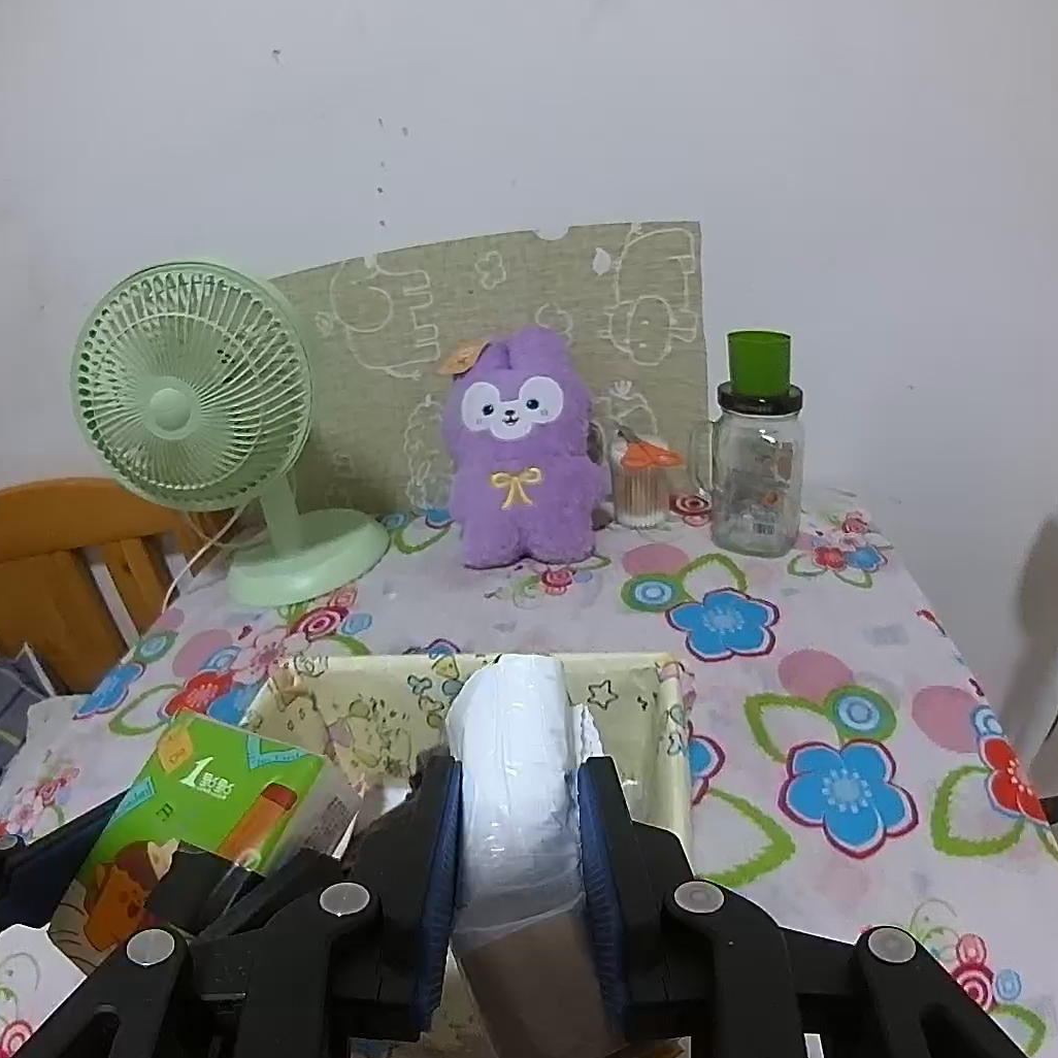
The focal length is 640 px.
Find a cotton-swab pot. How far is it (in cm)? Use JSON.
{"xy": [642, 489], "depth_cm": 57.0}
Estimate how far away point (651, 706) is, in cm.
28.8
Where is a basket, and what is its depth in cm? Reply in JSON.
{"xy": [359, 705], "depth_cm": 31.2}
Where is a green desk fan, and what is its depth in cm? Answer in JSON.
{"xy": [194, 427], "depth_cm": 42.5}
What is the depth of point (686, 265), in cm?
52.2
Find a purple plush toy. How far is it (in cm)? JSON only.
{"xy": [519, 458], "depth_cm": 52.9}
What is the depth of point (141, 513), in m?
0.70
